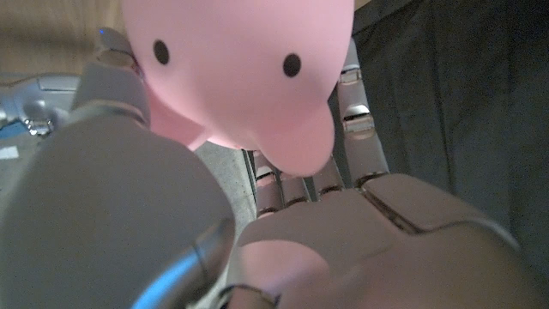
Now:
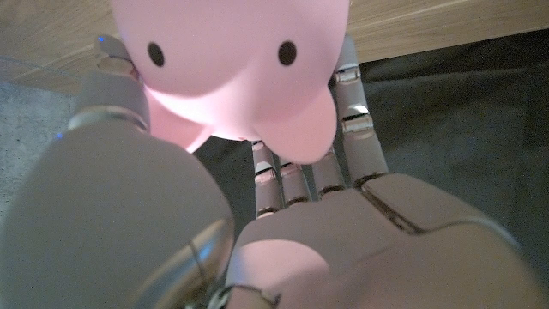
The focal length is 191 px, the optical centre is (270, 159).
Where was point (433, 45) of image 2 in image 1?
out of view
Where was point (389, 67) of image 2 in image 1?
out of view
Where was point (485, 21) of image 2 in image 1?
out of view
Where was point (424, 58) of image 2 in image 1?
out of view
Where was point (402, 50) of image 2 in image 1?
out of view
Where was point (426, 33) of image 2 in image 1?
out of view
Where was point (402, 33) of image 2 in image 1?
out of view
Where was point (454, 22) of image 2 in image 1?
out of view
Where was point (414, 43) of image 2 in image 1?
out of view
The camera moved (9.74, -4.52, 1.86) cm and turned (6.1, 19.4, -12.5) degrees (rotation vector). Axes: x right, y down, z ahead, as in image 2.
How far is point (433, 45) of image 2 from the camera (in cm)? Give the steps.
In image 1: out of view, so can't triangulate
Depth by eye ≈ 41.3 cm
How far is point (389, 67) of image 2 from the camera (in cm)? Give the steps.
In image 1: out of view, so can't triangulate
Depth by eye ≈ 46.2 cm
